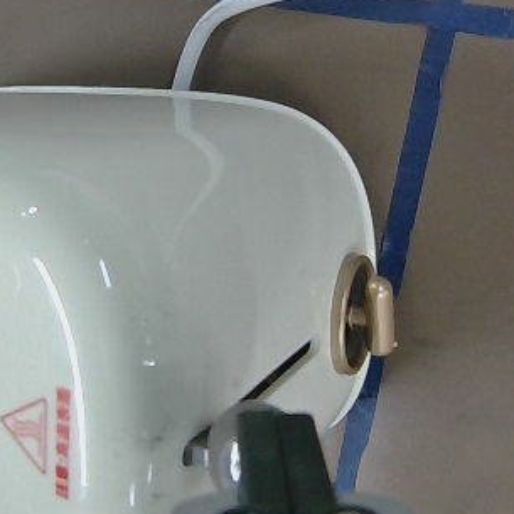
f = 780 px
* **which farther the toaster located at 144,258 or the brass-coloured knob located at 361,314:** the brass-coloured knob
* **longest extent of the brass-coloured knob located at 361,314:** 37 mm
